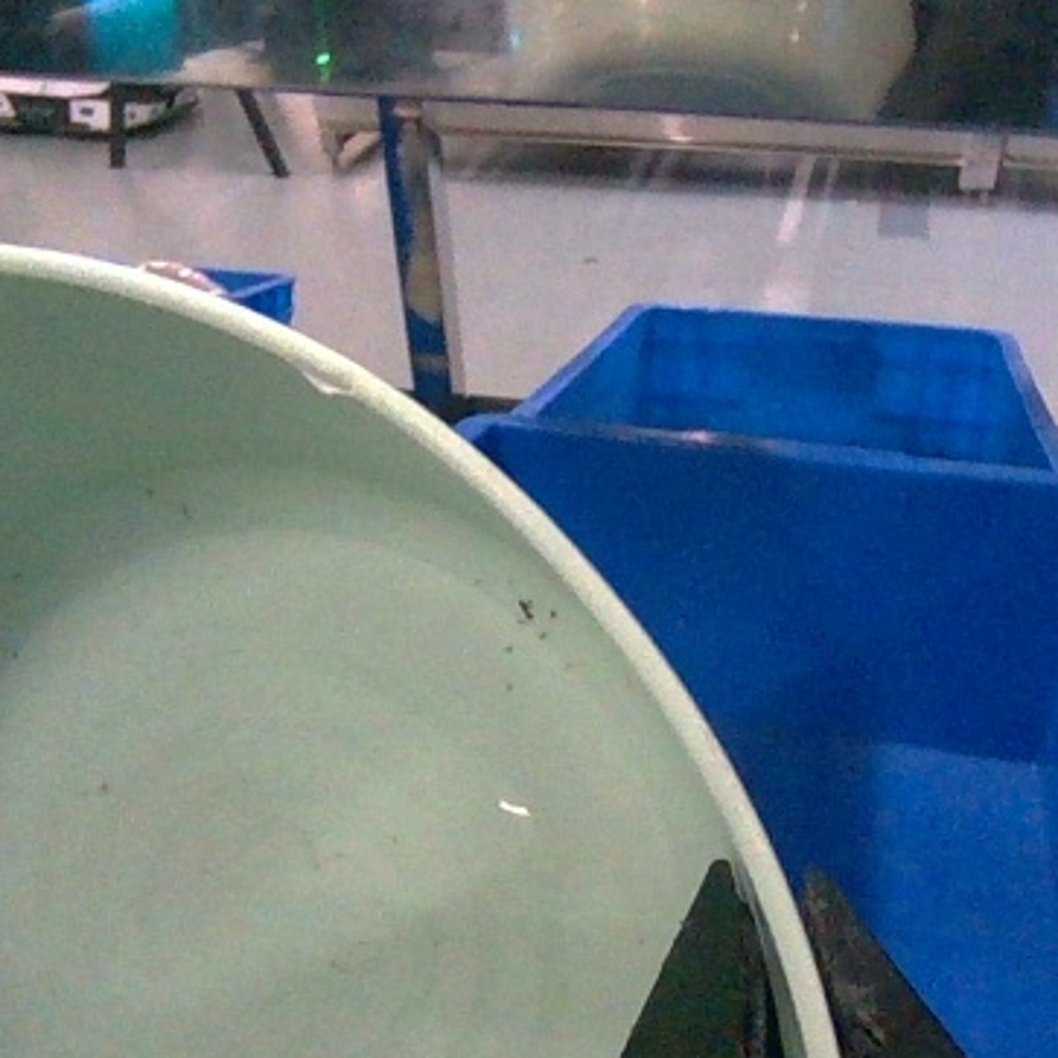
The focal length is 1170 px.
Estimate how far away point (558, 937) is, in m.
0.109
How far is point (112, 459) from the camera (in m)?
0.101
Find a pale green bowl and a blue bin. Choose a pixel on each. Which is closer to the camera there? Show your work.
Pale green bowl: at (220, 820), depth ~ 11.8 cm
Blue bin: at (945, 392), depth ~ 100.9 cm
Depths: 11.8 < 100.9
Closer: pale green bowl
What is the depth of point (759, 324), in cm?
100.8
